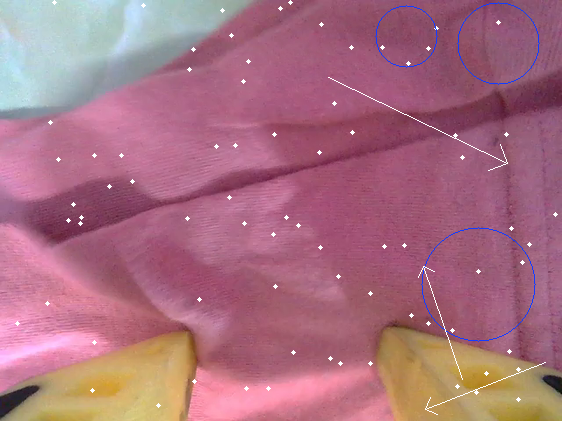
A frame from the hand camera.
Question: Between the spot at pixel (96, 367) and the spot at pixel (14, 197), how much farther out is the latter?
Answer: 1.0 inches behind.

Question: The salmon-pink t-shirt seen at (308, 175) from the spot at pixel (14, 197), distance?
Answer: Roughly 3.3 inches in a straight line.

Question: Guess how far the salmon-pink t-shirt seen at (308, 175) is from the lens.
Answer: It's about 3.4 inches away.

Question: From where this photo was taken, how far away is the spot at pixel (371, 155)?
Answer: Maybe 3.3 inches.

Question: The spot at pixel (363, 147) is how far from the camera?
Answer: Its depth is about 3.3 inches.

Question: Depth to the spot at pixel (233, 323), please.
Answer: The spot at pixel (233, 323) sits about 3.5 inches away.

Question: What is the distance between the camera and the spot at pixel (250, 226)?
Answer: I'd estimate 3.5 inches.

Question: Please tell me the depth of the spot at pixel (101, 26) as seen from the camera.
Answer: The spot at pixel (101, 26) sits about 3.6 inches away.

